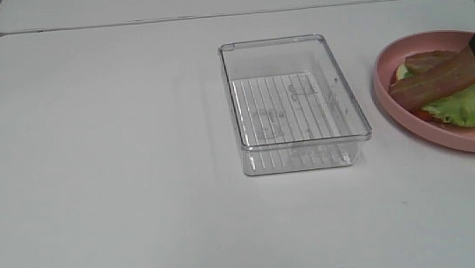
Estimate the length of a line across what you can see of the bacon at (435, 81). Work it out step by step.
True span: about 3.5 cm
Edges: (430, 70), (443, 96)
Apparent span = sqrt((443 - 430)^2 + (96 - 70)^2) = 29 px
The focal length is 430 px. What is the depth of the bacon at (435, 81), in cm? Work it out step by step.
Depth = focal length * true span / apparent span = 430 * 3.5 / 29 = 51.9 cm
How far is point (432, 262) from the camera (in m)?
0.395
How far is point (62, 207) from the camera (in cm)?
45.9
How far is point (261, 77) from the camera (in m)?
0.589
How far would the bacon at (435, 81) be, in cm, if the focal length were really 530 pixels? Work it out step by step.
Depth = focal length * true span / apparent span = 530 * 3.5 / 29 = 64.0 cm
